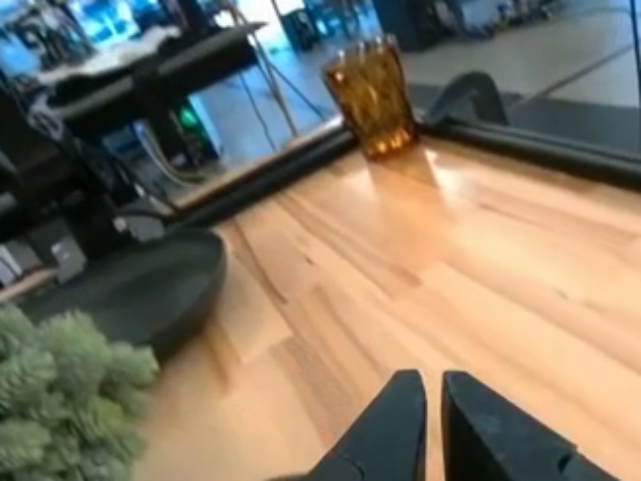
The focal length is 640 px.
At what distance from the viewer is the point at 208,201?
799 millimetres

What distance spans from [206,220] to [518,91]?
3.33m

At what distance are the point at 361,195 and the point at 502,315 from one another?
288 mm

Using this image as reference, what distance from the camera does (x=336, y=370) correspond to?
406mm

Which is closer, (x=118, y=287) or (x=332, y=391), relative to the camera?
(x=332, y=391)

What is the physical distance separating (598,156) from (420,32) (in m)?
5.12

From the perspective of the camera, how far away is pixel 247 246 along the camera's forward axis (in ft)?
2.15

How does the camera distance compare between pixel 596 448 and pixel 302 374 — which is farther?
pixel 302 374

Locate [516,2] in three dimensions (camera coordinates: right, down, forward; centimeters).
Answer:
(150.7, -180.6, 487.3)

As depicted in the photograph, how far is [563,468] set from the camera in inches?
2.62

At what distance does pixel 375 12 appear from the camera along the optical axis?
17.209 feet

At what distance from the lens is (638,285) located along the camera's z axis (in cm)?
35.4

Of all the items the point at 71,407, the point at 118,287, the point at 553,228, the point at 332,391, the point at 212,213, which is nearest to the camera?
the point at 71,407

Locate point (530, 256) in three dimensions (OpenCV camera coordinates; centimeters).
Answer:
(14.4, 1.1, 42.6)

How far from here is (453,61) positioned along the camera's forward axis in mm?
4889

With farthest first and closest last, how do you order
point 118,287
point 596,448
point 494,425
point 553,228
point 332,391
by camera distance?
point 118,287, point 553,228, point 332,391, point 596,448, point 494,425

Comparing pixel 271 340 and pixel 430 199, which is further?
pixel 430 199

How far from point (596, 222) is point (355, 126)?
349 mm

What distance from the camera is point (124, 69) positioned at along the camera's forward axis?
1.15 meters

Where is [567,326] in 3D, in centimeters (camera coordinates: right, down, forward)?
(14.1, 4.9, 34.9)

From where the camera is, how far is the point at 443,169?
0.62 metres

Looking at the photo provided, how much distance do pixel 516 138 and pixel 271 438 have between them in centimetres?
35.4

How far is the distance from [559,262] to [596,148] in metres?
0.13
